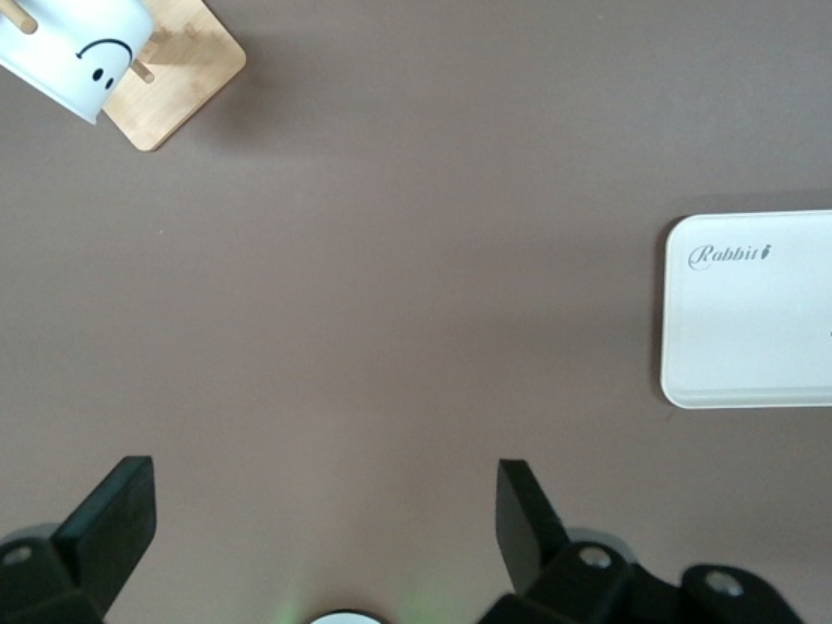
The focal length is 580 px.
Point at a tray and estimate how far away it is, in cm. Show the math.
Pixel: (756, 347)
Edges: (748, 213), (748, 407)
Span in pixels = 407 − 213 = 194 px
True span ≈ 22.0 cm
Distance = focal length × true span ÷ span in pixels = 580 × 22.0 ÷ 194 = 65.8 cm
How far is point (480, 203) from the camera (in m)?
0.65
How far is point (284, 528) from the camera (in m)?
0.72
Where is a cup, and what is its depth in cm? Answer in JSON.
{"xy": [54, 36], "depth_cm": 36.1}
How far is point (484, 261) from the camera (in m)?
0.65
